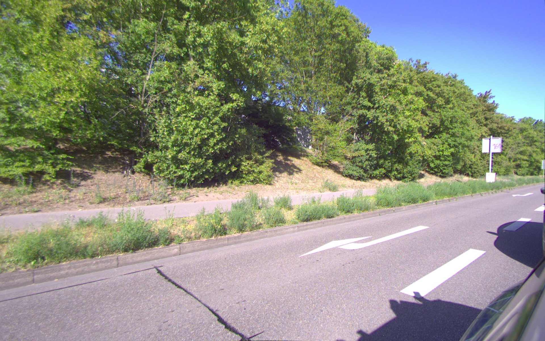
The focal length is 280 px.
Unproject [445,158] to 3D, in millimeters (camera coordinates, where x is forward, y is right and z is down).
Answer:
(27841, 17471, -803)

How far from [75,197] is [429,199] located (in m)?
13.5

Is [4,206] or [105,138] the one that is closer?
[4,206]

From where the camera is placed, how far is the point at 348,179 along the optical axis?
17460mm

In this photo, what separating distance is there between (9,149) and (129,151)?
12.7 ft

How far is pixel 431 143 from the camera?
73.6ft

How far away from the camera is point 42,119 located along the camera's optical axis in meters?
7.97

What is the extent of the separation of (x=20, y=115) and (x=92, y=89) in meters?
2.15

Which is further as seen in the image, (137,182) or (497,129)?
(497,129)

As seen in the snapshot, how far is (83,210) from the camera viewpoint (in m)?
7.25

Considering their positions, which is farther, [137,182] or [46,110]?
[137,182]

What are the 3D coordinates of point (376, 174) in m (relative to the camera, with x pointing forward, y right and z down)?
(20.41, 7.82, 0.53)

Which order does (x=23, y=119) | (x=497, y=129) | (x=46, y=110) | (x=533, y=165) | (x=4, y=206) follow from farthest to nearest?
1. (x=533, y=165)
2. (x=497, y=129)
3. (x=23, y=119)
4. (x=46, y=110)
5. (x=4, y=206)

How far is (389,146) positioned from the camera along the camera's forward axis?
19327 millimetres

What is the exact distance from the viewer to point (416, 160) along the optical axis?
21404 millimetres

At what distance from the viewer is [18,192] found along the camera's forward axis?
759 centimetres

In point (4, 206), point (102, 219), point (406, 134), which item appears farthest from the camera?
point (406, 134)

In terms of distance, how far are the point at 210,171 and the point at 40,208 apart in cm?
643

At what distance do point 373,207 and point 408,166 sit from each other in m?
13.6

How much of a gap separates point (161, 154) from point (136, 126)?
260 centimetres

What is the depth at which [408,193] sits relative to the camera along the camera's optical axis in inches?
444

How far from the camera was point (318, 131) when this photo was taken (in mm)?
19883

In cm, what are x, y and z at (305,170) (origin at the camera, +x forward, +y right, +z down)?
(1693, 222, 16)
